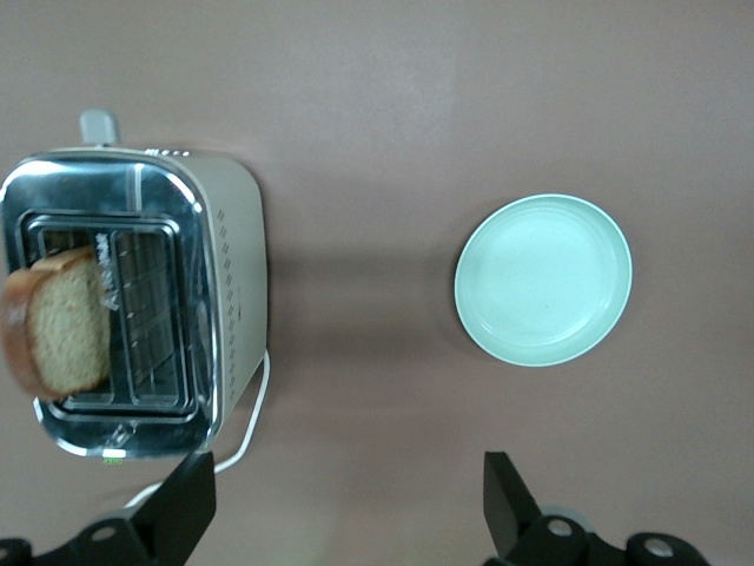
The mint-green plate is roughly 20.2 centimeters across.
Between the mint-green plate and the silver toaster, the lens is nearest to the silver toaster.
